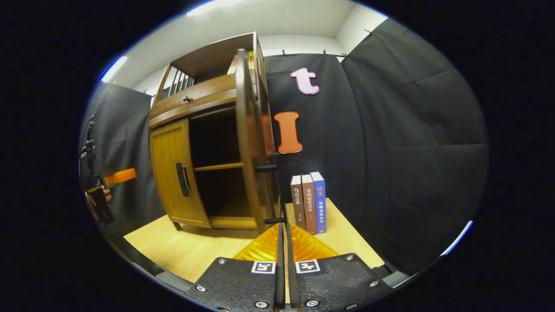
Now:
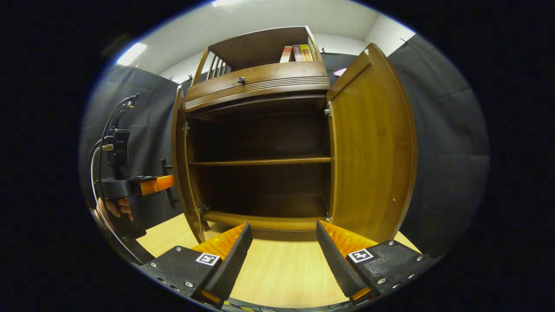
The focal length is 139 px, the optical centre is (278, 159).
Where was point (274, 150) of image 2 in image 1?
[230, 155]
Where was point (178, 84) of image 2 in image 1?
[152, 96]
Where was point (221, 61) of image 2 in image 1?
[183, 74]
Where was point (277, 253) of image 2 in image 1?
[231, 249]
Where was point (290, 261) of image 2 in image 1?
hidden
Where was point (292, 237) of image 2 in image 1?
[248, 235]
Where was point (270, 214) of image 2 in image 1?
[227, 214]
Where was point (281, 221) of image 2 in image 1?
[234, 220]
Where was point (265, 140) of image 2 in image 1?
[222, 146]
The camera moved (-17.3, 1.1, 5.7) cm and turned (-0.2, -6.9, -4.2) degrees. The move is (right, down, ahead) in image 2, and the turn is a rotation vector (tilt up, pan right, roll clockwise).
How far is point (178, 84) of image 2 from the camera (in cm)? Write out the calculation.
Match in image 1: (152, 96)
Lens distortion: too large to triangulate
Depth ≈ 101.0 cm
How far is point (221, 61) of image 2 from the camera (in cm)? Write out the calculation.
Match in image 1: (183, 74)
Lens distortion: too large to triangulate
Depth ≈ 71.3 cm
